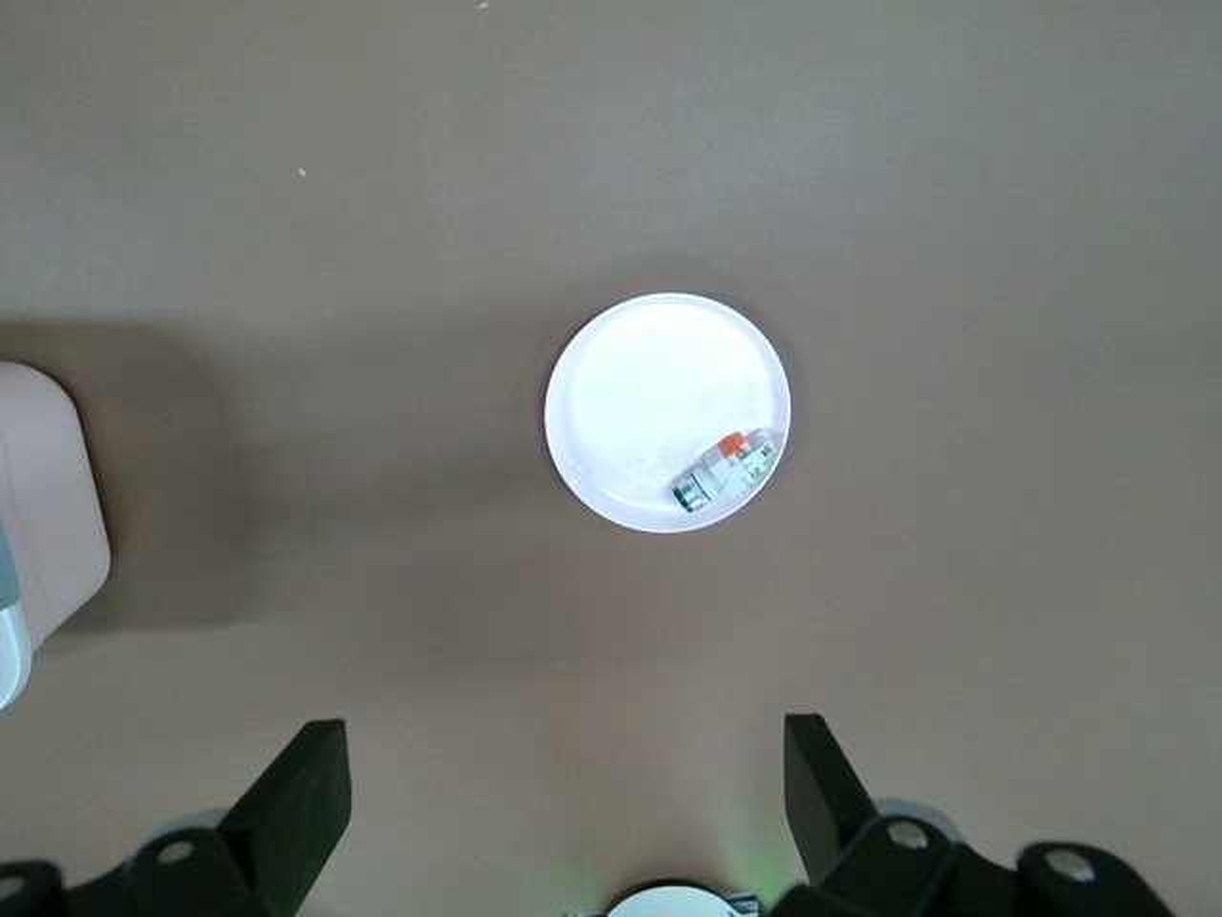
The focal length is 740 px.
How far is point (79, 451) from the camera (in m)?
0.542
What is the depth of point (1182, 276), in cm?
55.0
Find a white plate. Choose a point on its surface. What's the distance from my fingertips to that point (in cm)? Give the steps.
Where the fingertips would meet: pixel (566, 730), depth ≈ 16.4 cm
White plate: pixel (669, 373), depth ≈ 56.0 cm
Ahead = object depth - fingertip depth = 56.0 - 16.4 = 39.6 cm
Right of the fingertips ≈ 5.1 cm
Down from the fingertips ≈ -12.6 cm
Distance = √(ahead² + right² + down²) = √(39.6² + 5.1² + (-12.6)²) = 41.9 cm
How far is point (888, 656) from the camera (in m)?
0.641
